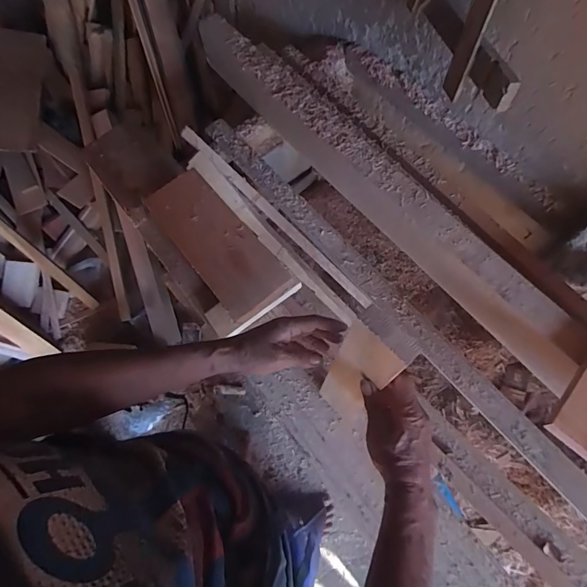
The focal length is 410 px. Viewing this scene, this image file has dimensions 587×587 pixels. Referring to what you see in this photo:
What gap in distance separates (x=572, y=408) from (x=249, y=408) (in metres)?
0.949

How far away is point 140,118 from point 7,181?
497mm

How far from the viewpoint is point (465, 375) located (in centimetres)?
80.7

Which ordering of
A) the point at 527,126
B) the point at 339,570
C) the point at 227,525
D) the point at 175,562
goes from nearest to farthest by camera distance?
the point at 175,562 → the point at 227,525 → the point at 527,126 → the point at 339,570

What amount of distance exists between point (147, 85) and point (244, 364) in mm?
1295

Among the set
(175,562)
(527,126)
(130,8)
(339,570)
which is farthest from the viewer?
(130,8)

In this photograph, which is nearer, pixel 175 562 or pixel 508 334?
pixel 175 562

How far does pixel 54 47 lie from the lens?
1416mm

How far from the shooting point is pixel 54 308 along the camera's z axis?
4.851ft

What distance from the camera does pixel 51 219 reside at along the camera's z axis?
147.7cm

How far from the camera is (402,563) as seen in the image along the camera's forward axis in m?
0.387

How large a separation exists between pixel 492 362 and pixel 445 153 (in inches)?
23.70

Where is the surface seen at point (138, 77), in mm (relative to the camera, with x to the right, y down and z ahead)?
(-537, -747, 1416)

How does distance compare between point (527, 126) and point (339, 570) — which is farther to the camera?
point (339, 570)

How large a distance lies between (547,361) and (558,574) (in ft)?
1.141

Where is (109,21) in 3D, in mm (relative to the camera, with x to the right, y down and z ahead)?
(-609, -900, 1354)

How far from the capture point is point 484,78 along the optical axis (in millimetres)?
658

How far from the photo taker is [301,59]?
1.077 metres

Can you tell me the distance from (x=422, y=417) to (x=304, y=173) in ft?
3.959

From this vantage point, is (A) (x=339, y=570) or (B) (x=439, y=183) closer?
(B) (x=439, y=183)

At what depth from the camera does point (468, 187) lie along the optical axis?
1017 mm

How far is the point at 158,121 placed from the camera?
146.6 cm

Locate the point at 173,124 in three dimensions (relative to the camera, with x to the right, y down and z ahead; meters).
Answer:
(-0.433, -0.606, 1.470)
